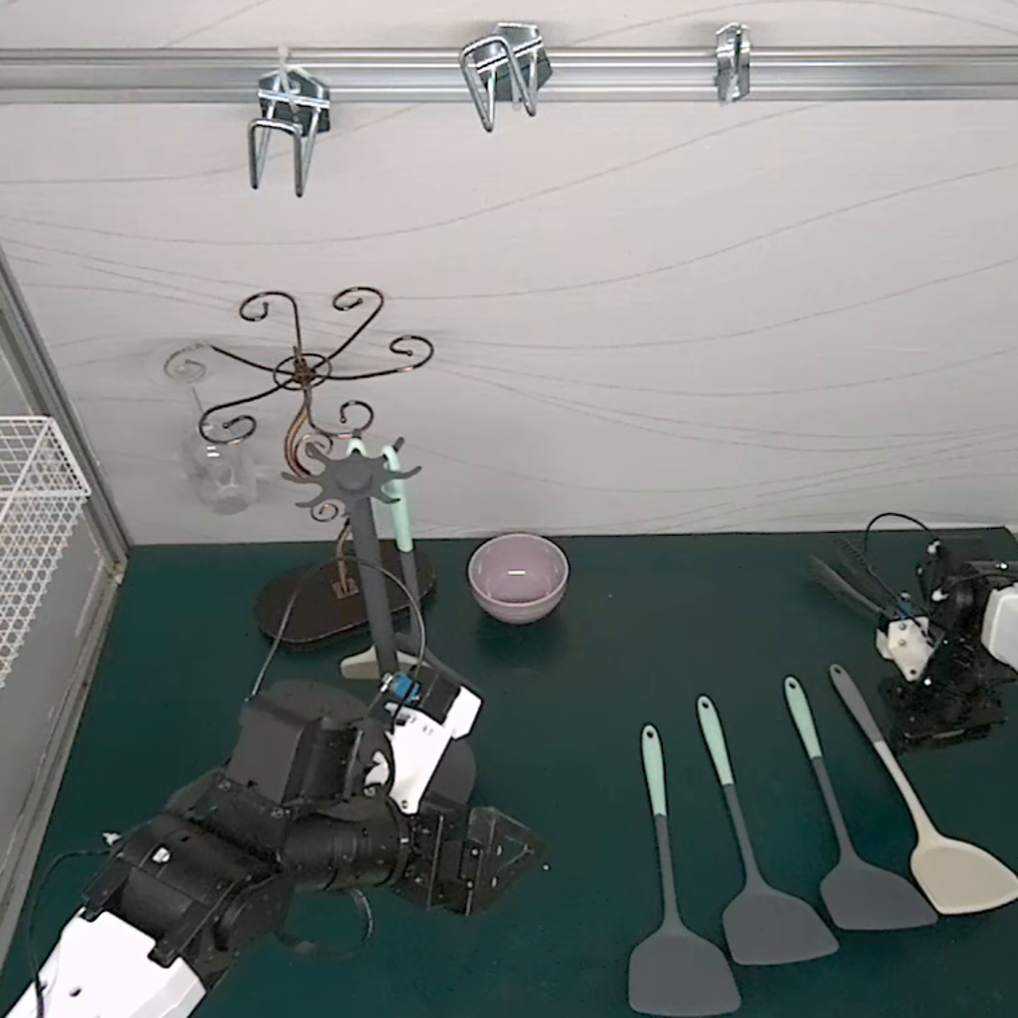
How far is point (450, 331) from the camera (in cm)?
98.2
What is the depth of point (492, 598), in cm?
113.2
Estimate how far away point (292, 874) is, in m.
0.537
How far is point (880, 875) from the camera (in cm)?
95.8
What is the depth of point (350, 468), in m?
0.726
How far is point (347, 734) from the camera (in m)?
0.559
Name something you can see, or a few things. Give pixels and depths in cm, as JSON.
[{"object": "grey cream handled spoon", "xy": [934, 860], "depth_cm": 95.7}, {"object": "grey utensil rack stand", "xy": [362, 482], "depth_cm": 71.9}, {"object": "mint grey pointed spatula", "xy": [394, 490], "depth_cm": 75.7}, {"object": "clear wine glass", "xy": [219, 466], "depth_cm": 101.3}, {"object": "lilac bowl", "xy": [516, 576], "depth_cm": 114.9}]
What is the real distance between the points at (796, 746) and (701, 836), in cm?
15.8
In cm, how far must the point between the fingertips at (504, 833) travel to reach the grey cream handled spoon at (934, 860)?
48.3
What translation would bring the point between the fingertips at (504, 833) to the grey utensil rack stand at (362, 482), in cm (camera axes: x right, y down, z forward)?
-10.4, -25.6, 0.8
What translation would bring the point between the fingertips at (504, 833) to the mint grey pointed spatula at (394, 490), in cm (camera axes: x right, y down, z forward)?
-8.7, -25.5, 4.6
